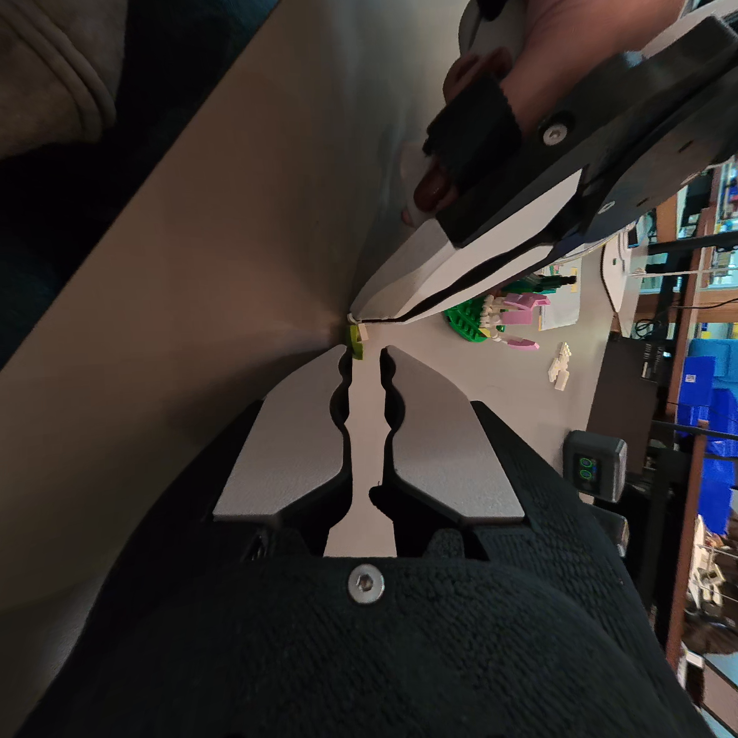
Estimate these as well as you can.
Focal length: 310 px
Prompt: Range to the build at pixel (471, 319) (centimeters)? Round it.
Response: Approx. 21 cm.

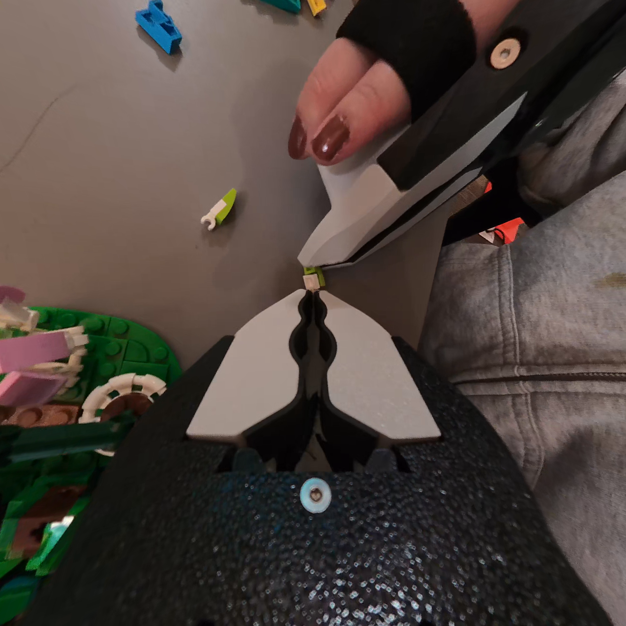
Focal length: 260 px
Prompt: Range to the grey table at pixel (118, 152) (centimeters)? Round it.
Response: Approx. 11 cm.

